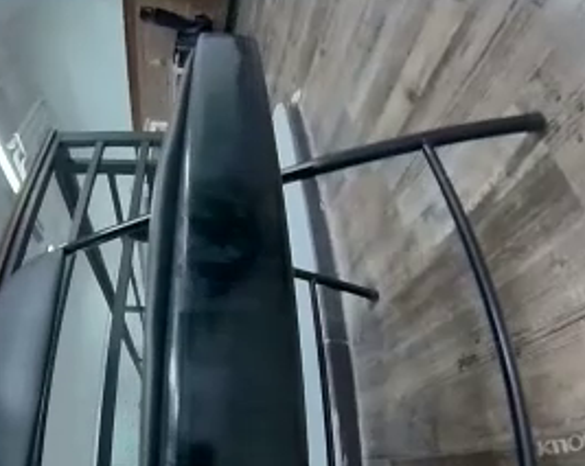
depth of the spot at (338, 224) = 0.957 m
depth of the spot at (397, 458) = 0.531 m
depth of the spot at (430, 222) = 0.589 m
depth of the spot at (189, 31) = 3.895 m
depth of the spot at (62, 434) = 4.295 m
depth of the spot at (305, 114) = 1.317 m
